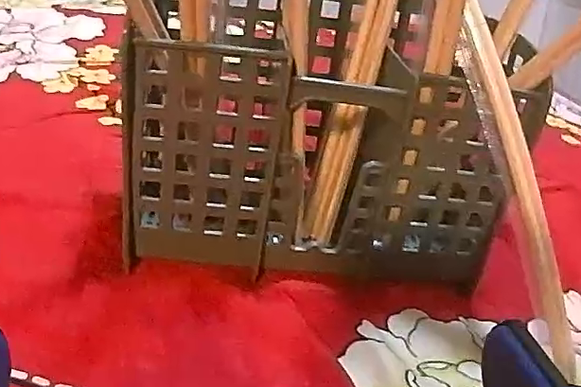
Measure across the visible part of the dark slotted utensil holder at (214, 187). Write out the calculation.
Actual size ≈ 14.1 cm
Edge pixels: (122, 82), (473, 99)
Size in pixels = √((473 − 122)² + (99 − 82)²) = 351 px
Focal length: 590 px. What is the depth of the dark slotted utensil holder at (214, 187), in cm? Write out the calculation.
Depth = focal length × actual size ÷ size in pixels = 590 × 14.1 ÷ 351 = 23.7 cm
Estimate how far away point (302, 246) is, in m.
0.263
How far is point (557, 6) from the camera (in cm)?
162.6
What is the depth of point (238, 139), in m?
0.235
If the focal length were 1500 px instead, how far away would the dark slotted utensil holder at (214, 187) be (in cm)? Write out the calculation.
Depth = focal length × actual size ÷ size in pixels = 1500 × 14.1 ÷ 351 = 60.3 cm
